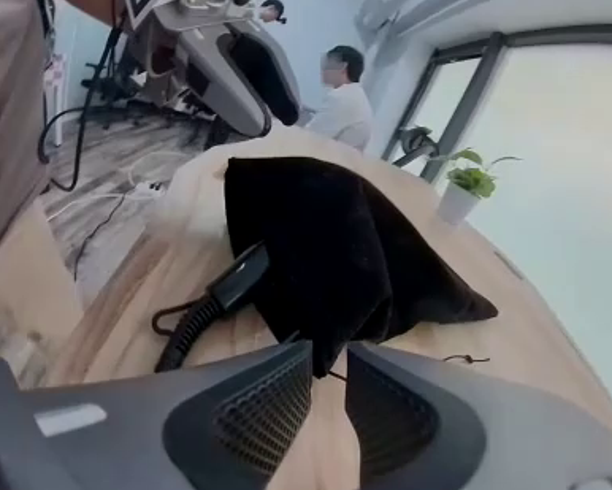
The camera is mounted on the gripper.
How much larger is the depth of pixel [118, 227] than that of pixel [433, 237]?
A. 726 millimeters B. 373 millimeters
A

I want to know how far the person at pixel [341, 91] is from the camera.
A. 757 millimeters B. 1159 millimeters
B

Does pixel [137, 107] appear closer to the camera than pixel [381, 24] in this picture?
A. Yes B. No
B

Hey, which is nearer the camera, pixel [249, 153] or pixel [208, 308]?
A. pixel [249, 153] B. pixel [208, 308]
B

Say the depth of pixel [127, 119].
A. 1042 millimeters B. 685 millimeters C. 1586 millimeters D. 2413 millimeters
D

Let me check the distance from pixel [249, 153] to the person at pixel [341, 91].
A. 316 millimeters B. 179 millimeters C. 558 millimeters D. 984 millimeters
D

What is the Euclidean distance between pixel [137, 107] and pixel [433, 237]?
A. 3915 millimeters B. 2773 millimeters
A

